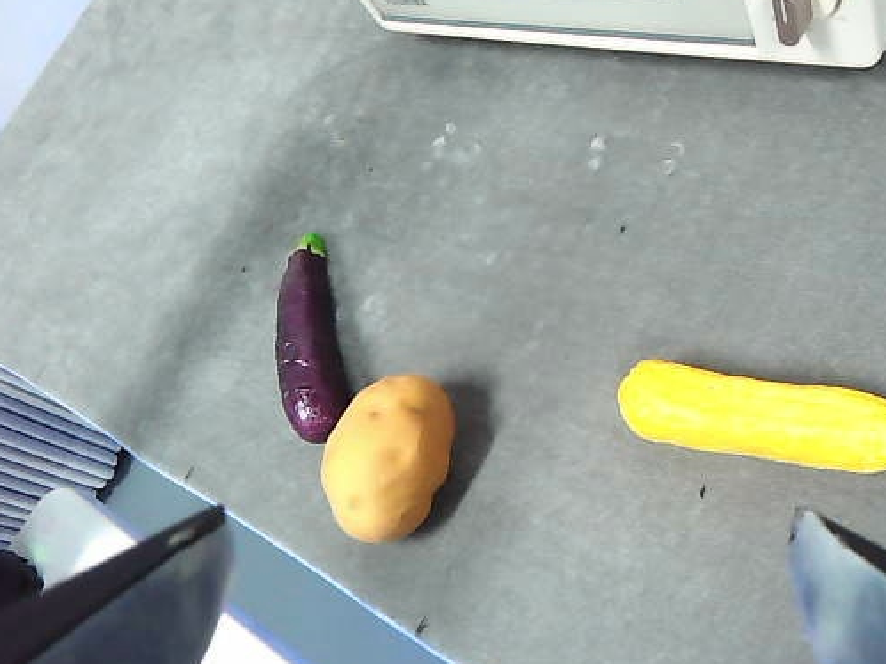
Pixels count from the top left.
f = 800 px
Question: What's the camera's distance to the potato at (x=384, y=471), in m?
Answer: 0.409

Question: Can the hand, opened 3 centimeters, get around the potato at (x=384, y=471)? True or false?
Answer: False.

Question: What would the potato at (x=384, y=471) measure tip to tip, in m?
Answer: 0.091

